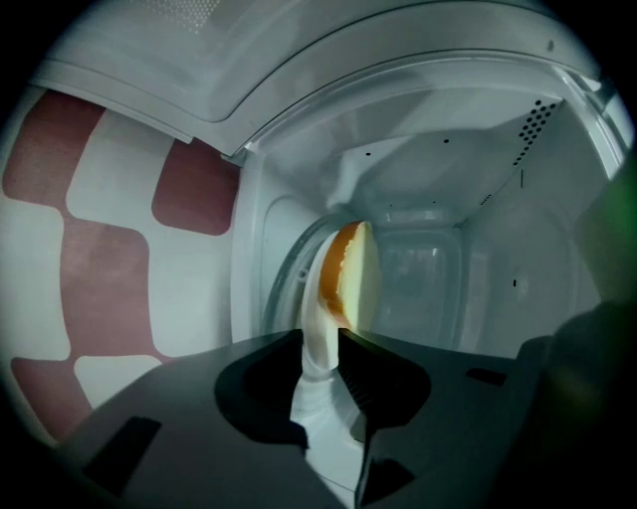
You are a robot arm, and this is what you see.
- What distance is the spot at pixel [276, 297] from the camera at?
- The estimated depth of the spot at pixel [276, 297] from the camera is 10.5 cm.
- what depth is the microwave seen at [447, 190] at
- Along the camera's viewing axis, the microwave seen at [447, 190] is 14.4 cm out.
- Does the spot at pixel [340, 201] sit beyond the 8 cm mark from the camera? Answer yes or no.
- Yes.
